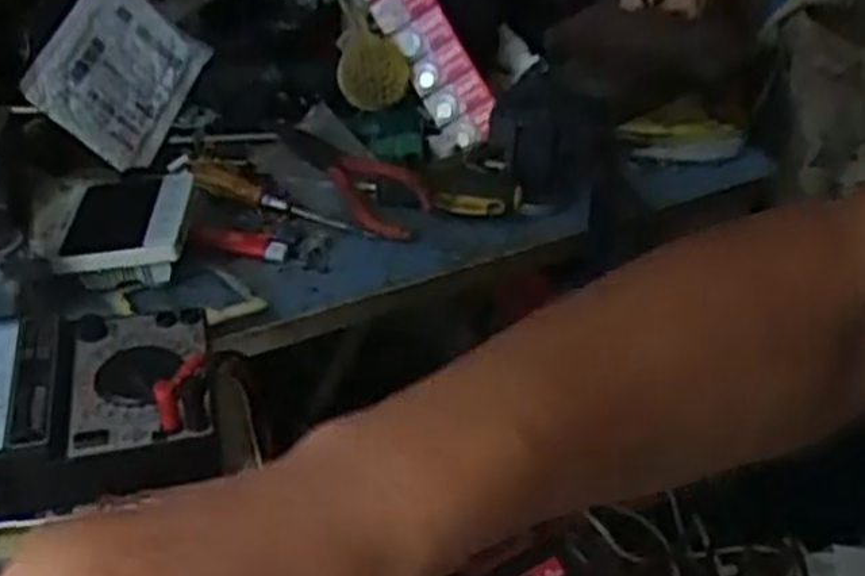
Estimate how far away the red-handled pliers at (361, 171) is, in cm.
75.8
